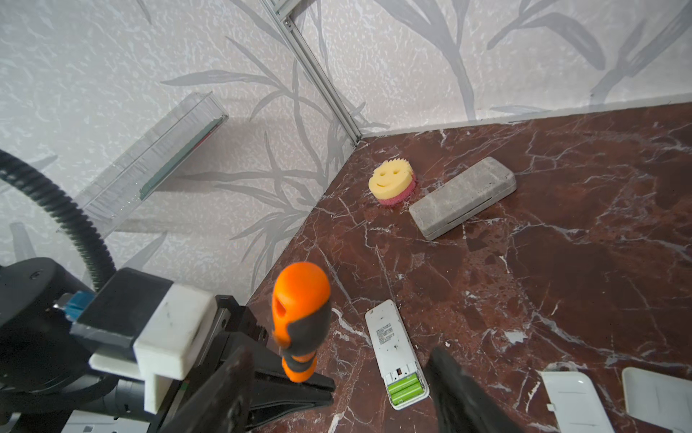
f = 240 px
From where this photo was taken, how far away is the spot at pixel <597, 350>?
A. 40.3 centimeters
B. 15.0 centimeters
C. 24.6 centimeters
C
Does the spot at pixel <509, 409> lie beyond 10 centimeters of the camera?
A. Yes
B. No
B
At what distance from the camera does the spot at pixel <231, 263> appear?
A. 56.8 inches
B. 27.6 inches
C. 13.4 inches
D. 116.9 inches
B
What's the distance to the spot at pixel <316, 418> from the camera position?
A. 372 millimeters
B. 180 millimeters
A
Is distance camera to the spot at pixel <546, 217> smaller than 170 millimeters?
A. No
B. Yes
A
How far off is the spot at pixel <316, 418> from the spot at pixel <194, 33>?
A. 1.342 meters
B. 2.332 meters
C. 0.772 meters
C
